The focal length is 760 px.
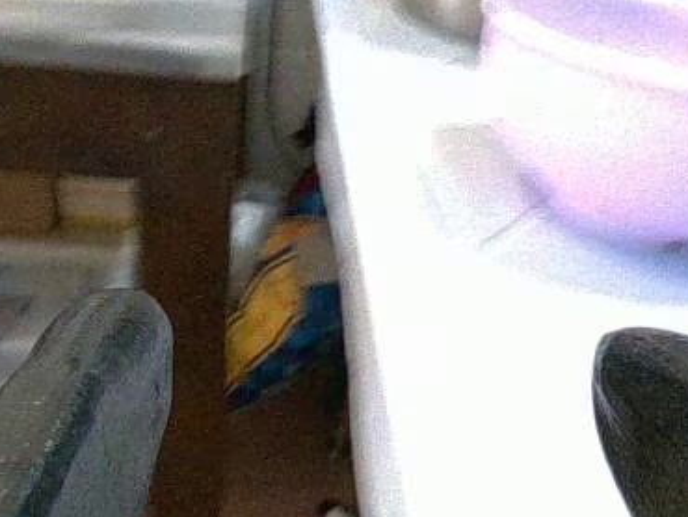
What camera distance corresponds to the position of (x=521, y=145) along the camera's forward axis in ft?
0.88

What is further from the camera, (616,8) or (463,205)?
(616,8)

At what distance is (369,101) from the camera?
0.36 m

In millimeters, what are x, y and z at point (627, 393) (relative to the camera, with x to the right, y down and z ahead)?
(35, 17, 93)

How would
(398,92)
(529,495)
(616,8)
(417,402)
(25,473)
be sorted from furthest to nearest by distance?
(398,92)
(616,8)
(417,402)
(529,495)
(25,473)

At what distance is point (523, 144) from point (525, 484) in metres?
0.14

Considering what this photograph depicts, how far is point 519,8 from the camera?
29.5 cm

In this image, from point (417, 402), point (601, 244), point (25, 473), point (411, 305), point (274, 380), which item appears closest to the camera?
point (25, 473)

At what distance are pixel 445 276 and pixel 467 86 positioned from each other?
0.603 ft

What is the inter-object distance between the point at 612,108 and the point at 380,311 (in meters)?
0.09

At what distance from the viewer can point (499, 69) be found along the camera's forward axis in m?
0.26

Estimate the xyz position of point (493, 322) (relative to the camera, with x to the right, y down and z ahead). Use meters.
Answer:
(0.042, 0.018, 0.213)

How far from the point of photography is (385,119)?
34.0 cm

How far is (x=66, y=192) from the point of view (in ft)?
3.25

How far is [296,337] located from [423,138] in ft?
1.74

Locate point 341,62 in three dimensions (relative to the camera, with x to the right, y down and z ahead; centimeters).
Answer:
(-0.1, -10.3, 40.1)

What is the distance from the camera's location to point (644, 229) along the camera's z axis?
249 mm

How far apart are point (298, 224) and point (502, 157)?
1.731ft

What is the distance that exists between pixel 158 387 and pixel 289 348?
2.513ft

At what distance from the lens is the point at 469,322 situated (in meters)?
0.21

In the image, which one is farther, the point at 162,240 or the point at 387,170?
the point at 162,240

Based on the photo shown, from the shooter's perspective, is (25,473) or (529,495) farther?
(529,495)

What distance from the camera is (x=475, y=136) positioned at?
33.2cm
